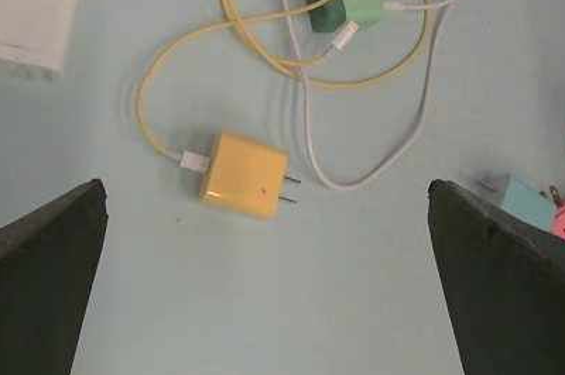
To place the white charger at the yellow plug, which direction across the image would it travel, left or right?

Right.

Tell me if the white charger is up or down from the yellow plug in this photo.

Up.

